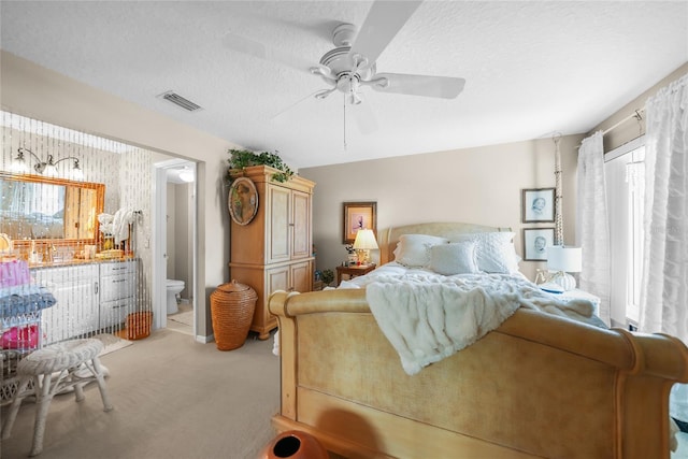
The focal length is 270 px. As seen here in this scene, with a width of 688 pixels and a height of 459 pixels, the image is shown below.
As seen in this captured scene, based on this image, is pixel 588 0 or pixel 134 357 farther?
pixel 134 357

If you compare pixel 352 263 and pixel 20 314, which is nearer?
pixel 20 314

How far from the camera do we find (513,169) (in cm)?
352

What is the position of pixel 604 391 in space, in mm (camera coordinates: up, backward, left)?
(-579, -949, -929)

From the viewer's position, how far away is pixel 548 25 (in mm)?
1458

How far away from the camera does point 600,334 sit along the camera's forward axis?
92cm

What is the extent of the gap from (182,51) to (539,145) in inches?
155

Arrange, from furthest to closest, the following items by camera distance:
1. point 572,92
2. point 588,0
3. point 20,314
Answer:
point 572,92
point 20,314
point 588,0

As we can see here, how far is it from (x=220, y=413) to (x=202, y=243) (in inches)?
70.8

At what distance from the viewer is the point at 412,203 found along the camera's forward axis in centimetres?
393

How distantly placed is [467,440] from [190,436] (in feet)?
5.15

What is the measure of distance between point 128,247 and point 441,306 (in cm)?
375

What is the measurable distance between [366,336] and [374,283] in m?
0.27

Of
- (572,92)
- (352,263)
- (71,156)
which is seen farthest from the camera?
(352,263)

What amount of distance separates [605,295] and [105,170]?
558 centimetres

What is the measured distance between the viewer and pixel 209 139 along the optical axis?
9.91 ft

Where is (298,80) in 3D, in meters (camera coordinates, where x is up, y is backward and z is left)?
(1.09, -1.94, 0.33)

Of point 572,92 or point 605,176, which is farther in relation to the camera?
point 605,176

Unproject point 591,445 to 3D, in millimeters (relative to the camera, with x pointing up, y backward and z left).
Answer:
(-786, -968, -901)

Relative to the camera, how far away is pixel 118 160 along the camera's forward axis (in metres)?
3.21

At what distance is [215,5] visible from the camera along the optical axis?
4.34 ft

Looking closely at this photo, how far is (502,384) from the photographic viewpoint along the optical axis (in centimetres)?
107

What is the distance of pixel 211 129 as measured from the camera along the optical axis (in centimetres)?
289
